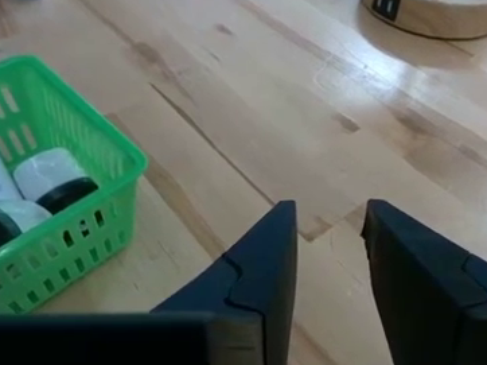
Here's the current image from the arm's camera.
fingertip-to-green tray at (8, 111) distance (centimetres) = 21
